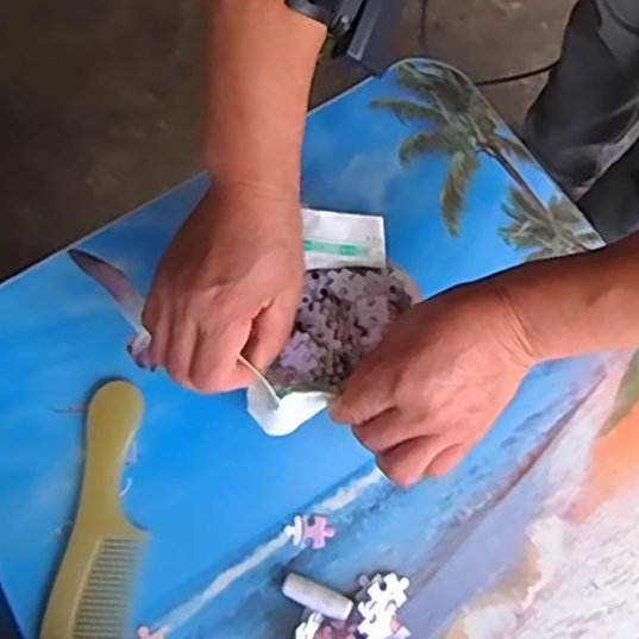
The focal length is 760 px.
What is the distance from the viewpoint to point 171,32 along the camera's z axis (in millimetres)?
1143

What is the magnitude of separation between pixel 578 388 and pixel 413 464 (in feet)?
0.493

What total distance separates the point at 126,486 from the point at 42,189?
71.6cm

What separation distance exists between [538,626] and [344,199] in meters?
0.307

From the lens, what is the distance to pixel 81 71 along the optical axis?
1.152 metres

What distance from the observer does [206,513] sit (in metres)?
0.494

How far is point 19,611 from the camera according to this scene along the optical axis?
1.551 ft

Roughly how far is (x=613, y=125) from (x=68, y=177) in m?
0.738

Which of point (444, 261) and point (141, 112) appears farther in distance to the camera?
point (141, 112)

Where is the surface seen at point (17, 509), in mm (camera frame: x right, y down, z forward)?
(-182, 114, 492)

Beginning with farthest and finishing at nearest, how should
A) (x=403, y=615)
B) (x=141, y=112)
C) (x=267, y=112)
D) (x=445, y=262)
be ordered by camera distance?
(x=141, y=112) → (x=445, y=262) → (x=403, y=615) → (x=267, y=112)

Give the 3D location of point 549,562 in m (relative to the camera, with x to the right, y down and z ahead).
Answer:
(0.143, 0.149, 0.474)

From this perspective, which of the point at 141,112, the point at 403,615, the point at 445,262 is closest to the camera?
the point at 403,615

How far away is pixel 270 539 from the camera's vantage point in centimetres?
48.6

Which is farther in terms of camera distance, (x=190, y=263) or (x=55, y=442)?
(x=55, y=442)

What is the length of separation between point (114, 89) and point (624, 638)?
98.7 centimetres

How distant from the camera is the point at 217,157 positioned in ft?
1.377

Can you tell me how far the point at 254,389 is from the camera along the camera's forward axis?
0.463 metres

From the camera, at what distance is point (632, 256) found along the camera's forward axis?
0.366 m

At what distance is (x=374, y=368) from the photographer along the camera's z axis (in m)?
0.424

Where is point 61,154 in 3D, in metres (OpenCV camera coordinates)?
(-0.368, -0.239, 1.111)

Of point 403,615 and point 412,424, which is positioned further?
point 403,615

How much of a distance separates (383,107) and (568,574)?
1.158 feet
